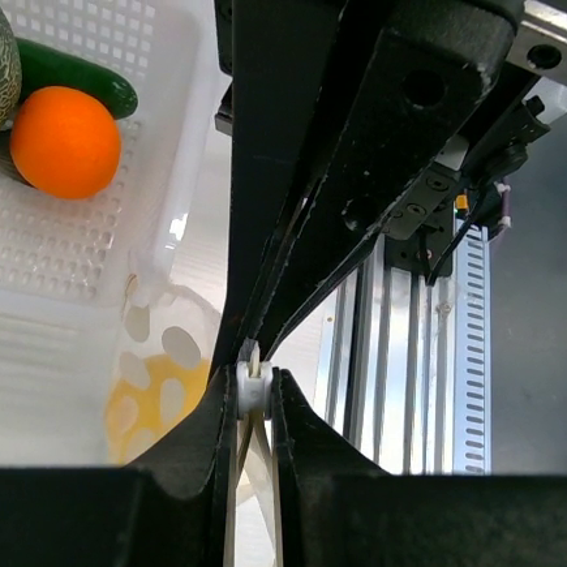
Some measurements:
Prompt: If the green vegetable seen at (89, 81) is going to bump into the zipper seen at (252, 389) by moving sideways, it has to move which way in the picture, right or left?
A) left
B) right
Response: B) right

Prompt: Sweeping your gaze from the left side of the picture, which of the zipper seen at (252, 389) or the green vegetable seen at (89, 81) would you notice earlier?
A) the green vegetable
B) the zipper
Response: A) the green vegetable

